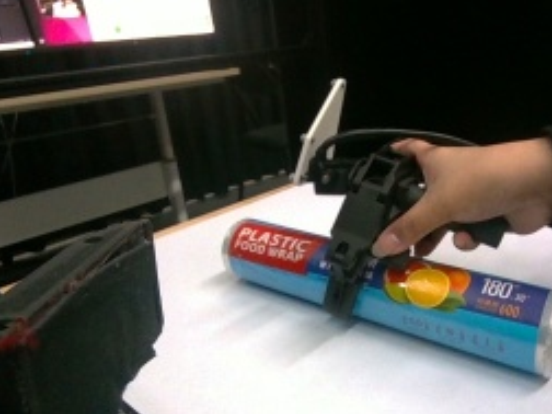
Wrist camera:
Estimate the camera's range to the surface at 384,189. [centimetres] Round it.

Estimated at 32 centimetres.

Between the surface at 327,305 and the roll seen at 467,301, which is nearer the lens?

The roll seen at 467,301 is closer.

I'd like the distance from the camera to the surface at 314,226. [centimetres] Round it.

58 centimetres or so.

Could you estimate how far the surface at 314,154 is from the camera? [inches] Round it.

Its depth is about 14 inches.

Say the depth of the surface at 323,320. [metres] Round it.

Depth: 0.38 metres.

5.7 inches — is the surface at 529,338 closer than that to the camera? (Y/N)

N

